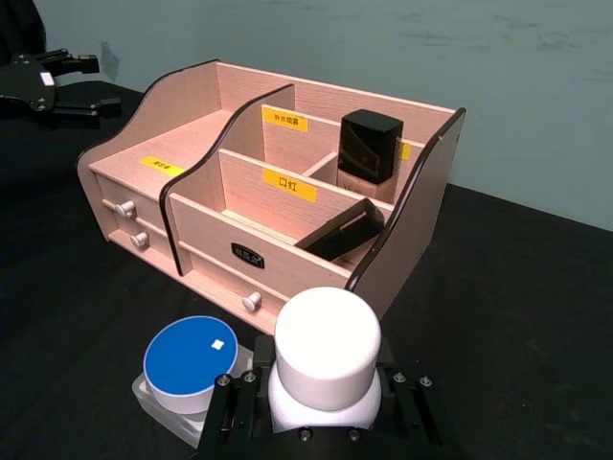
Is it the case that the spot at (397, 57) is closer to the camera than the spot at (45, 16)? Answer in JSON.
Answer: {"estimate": true}
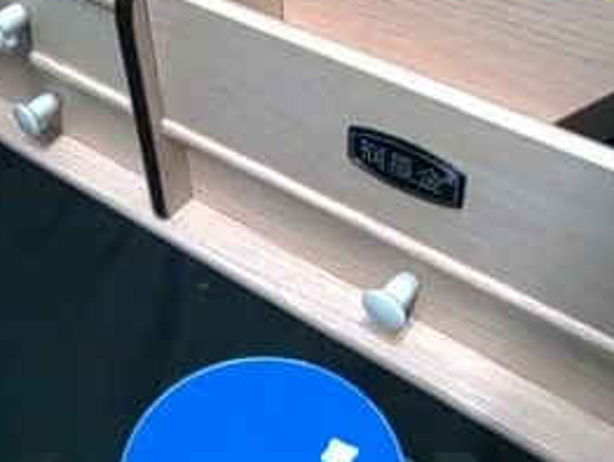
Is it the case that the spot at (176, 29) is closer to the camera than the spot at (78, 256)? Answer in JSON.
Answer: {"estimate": true}
